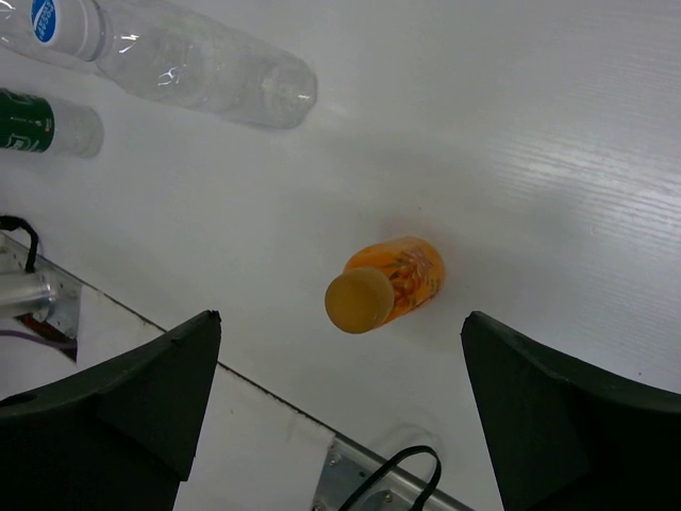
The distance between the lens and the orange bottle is 27.9 centimetres.
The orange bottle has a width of 5.6 centimetres.
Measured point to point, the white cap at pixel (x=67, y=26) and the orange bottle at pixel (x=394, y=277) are 22.9 centimetres apart.
